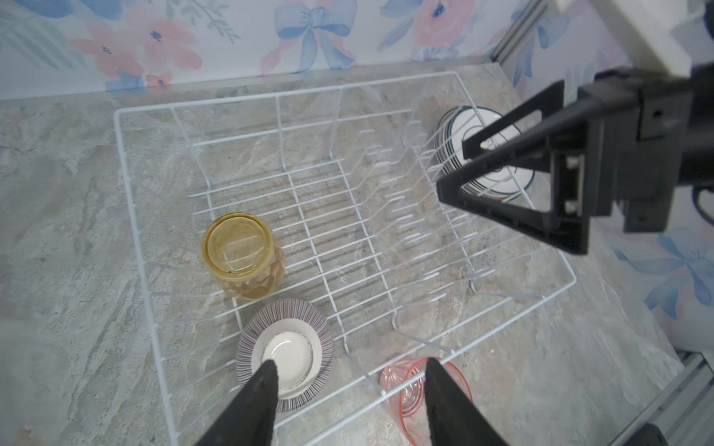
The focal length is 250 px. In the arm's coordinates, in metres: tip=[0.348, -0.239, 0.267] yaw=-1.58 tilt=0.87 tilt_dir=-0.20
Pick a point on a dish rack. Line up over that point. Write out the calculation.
Dish rack: pixel (420, 277)
Going straight down, the gripper lands at: (312, 350)
Error right in the image: about 0.171 m
Error up in the image: about 0.091 m
Image right, in the arm's axes = (cos(yaw), sin(yaw)) = (cos(-1.58), sin(-1.58)) = (-0.009, -1.000)
Image up, in the arm's axes = (-sin(yaw), cos(yaw)) = (1.000, -0.009)
Move = error right * image right + error up * image up = 0.171 * (-0.009, -1.000) + 0.091 * (1.000, -0.009) = (0.089, -0.172) m
Goal = tip + move = (0.348, -0.239) + (0.089, -0.172) = (0.437, -0.411) m
Distance to move = sqrt(0.089^2 + (-0.172)^2) = 0.194 m
Lined up before the move (within 0.02 m)? 0.194 >= 0.02, so no
